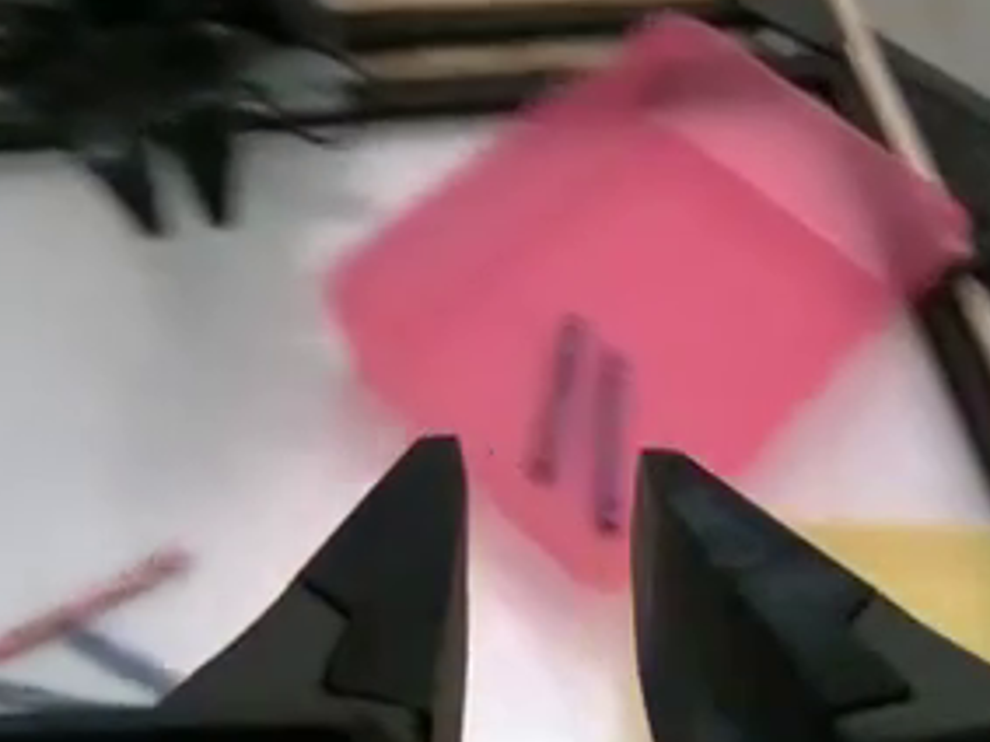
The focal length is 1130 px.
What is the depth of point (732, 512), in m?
0.086
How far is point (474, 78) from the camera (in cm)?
65.4
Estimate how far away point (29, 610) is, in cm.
48.0
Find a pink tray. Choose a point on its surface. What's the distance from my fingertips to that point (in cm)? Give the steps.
Where the fingertips would meet: pixel (549, 497), depth ≈ 10.9 cm
Pink tray: pixel (687, 225), depth ≈ 63.1 cm
Ahead = object depth - fingertip depth = 63.1 - 10.9 = 52.2 cm
Right of the fingertips ≈ 12.8 cm
Down from the fingertips ≈ -6.3 cm
Distance = sqrt(ahead^2 + right^2 + down^2) = sqrt(52.2^2 + 12.8^2 + (-6.3)^2) = 54.1 cm
